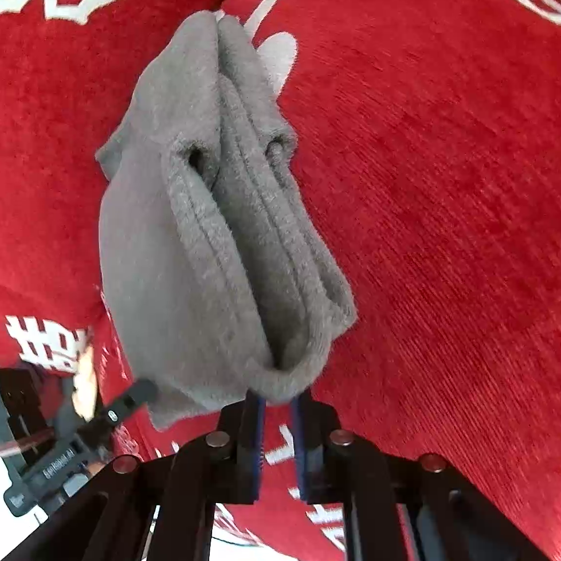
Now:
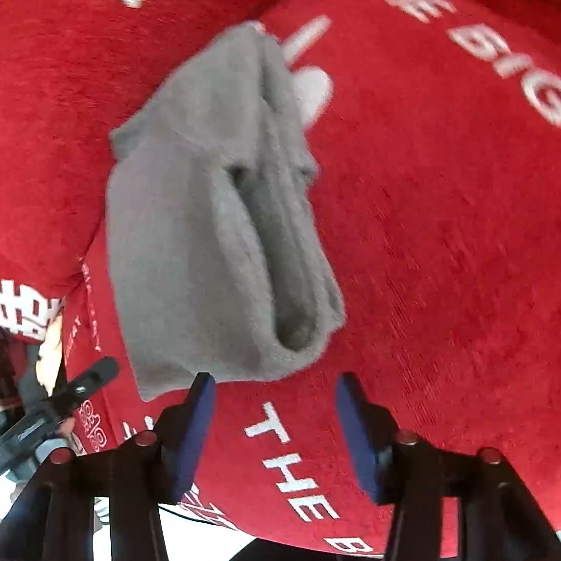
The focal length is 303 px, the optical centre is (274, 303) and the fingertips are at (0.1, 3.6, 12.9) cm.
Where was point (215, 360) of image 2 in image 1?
[211, 385]
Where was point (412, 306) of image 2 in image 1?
[443, 286]
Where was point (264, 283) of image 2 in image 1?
[240, 285]
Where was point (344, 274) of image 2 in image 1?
[348, 257]
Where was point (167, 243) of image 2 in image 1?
[151, 256]
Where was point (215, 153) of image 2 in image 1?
[171, 142]
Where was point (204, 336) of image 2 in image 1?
[197, 358]
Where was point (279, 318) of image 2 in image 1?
[272, 327]
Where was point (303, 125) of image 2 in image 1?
[274, 94]
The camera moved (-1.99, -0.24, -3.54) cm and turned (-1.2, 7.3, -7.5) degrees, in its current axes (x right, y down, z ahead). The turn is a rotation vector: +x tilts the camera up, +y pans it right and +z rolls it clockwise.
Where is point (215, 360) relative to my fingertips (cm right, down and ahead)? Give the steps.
Same point in image 1: (211, 385)
Lens distortion: small
Corrected for the turn = (211, 385) rotated by (1.2, -7.3, 7.5) degrees = (160, 369)
Parallax in x = 160 − 215 = -55 px
Pixels from centre = 160 − 274 = -114 px
Depth = (focal length × move right − pixels from centre × move ahead) / parallax = (303 × (-1.99) − (-114) × (-3.54)) / (-55) = (-602.97 − 403.56) / (-55) = -1006.53 / (-55) = 18.3 cm
Right of the camera ≈ -3.7 cm
Down from the camera ≈ 3.6 cm
From the fingertips = (right, down, depth) − fingertips = (-3.7, 3.6, 18.3) − (0.1, 3.6, 12.9) = (-3.8, 0.0, 5.4) cm
Between the fingers? no
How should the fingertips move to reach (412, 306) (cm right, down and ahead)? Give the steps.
Same point in image 1: (443, 286)
Lens distortion: too large to triangulate
Depth by eye ≈ 13.2 cm
Right of the camera ≈ 6.5 cm
Down from the camera ≈ 0.1 cm
From the fingertips = (right, down, depth) − fingertips = (6.5, 0.1, 13.2) − (0.1, 3.6, 12.9) = (6.4, -3.5, 0.3) cm
Between the fingers? no
